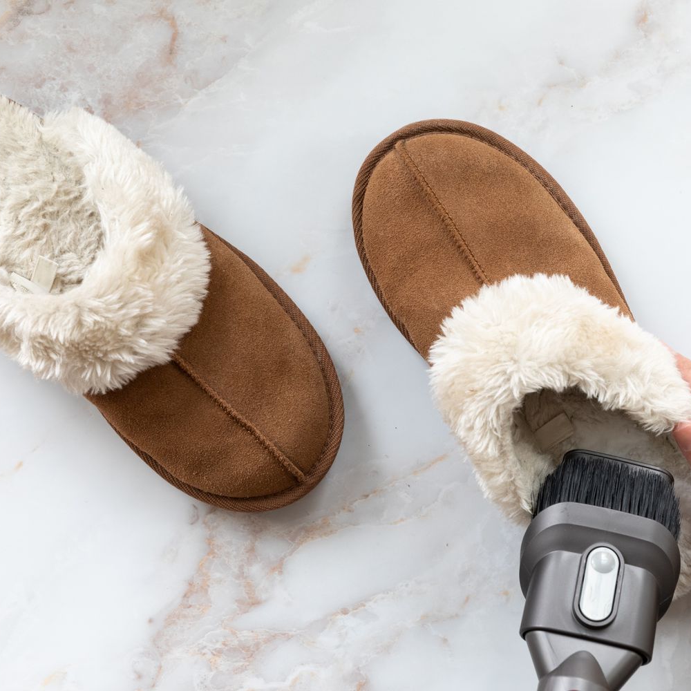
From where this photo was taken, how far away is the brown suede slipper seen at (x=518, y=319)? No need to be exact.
About 41 cm.
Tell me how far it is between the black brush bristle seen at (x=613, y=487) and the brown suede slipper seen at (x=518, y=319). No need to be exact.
About 9 cm.
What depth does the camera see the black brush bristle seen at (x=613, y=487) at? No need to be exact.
About 40 cm.
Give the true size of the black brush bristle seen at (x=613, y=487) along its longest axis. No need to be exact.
About 6 cm.
